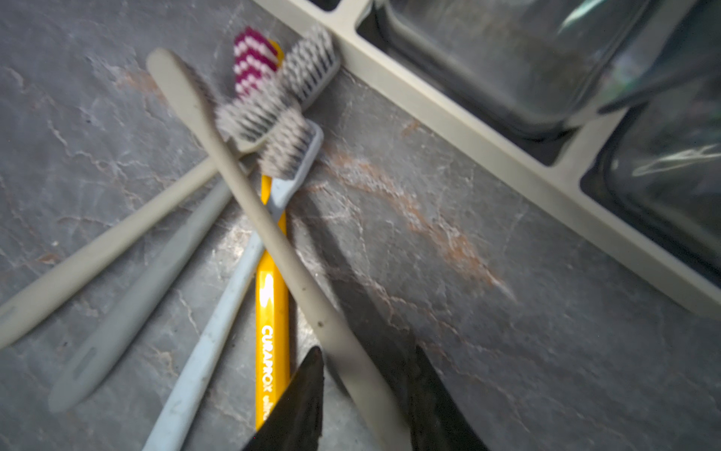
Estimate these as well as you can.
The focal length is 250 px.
camera to the yellow toothbrush seen at (x=272, y=313) distance pls
Measure in cm.
9.4
Tell me how far into the scene the worktop seen at (x=526, y=351) sits, measured from the camera. Measure in cm.
9.3
Compute the depth of the surface at (x=299, y=201) in camera coordinates. Measure in cm.
9.9
Camera-to-surface at (x=447, y=288) range in cm?
9.5
